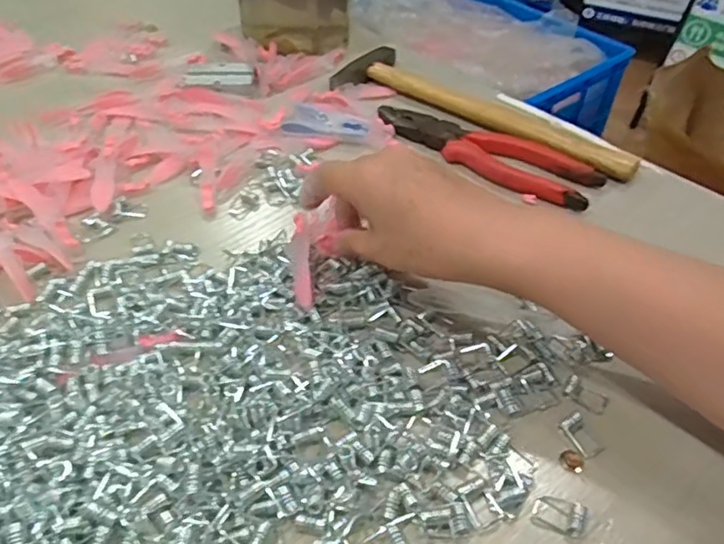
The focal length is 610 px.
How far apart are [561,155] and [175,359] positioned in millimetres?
315

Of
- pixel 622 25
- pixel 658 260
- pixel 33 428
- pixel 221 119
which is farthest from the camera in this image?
pixel 622 25

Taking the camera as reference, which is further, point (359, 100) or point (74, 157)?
point (359, 100)

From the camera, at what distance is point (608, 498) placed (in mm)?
288

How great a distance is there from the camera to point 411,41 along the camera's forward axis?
1463 millimetres

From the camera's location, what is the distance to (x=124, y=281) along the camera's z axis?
38.3 cm

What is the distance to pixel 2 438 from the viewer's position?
302mm

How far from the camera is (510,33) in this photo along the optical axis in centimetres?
149.6

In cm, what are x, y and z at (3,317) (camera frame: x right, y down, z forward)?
(-21.3, 2.7, 36.3)

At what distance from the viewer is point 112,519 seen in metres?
0.27

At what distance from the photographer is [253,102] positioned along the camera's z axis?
53.6cm

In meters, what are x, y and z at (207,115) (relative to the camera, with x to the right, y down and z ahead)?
(-0.131, -0.133, 0.516)

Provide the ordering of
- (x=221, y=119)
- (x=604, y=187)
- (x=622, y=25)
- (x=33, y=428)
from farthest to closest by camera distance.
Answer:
(x=622, y=25) > (x=221, y=119) > (x=604, y=187) > (x=33, y=428)

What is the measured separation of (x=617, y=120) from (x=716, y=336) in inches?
68.80

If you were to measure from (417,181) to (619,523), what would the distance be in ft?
0.62

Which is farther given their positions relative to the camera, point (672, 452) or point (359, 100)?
point (359, 100)

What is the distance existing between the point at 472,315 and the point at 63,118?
0.39m

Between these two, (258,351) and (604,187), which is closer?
(258,351)

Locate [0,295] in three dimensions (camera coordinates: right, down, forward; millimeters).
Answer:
(-229, 15, 386)

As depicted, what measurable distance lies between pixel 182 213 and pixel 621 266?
30.2 centimetres

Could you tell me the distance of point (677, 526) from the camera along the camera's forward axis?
27.8 centimetres

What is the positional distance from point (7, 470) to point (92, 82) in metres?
0.40

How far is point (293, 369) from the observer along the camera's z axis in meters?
0.33
